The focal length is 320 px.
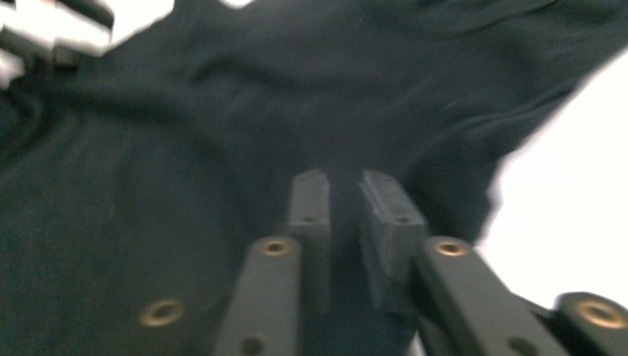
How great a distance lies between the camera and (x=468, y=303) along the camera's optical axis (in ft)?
0.180

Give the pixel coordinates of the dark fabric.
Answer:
(222,111)

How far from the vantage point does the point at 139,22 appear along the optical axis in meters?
0.280

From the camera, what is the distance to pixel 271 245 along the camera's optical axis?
0.072m

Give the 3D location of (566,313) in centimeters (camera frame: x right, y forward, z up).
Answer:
(4.3, 5.4, -2.3)

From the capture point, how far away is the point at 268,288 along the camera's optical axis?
0.059 m

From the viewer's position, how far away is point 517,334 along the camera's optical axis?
0.049 m

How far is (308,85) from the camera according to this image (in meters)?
0.209

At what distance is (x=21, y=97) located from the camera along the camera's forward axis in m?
0.229

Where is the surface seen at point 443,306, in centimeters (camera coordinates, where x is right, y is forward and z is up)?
(2.4, 5.8, -2.3)

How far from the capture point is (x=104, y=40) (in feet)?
0.876
